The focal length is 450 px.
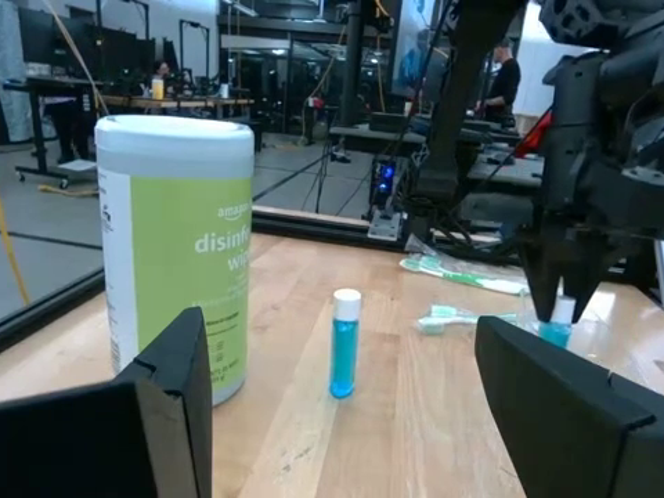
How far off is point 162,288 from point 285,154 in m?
4.90

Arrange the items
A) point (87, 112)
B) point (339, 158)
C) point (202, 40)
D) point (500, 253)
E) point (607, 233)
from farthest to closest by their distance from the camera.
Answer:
1. point (202, 40)
2. point (87, 112)
3. point (339, 158)
4. point (500, 253)
5. point (607, 233)

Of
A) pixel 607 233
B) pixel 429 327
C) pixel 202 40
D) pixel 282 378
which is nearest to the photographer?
pixel 607 233

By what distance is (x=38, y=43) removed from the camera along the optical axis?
3.62 meters

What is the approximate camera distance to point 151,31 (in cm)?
478.8

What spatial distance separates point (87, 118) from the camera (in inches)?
173.76

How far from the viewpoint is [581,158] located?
0.33 m

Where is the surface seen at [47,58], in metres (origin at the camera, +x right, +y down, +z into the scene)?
(-2.315, -1.549, 3.688)

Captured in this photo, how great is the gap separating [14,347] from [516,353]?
1.493ft

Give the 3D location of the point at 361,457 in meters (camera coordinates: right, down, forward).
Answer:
(0.021, 0.149, 0.318)

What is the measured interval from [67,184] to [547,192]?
4.54 m

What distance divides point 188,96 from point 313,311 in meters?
4.89

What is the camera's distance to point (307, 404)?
0.37m

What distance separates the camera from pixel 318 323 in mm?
503

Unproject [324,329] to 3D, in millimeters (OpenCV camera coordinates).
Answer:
(-8, 88, 486)

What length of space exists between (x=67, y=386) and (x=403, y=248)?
528 millimetres

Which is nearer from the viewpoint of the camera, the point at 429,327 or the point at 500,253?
the point at 429,327

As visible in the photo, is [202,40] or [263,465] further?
[202,40]

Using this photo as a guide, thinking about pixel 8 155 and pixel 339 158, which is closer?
pixel 339 158

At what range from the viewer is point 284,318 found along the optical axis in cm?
50.3

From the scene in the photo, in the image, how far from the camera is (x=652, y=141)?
0.65 m

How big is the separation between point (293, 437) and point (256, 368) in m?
0.09

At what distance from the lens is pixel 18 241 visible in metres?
2.84
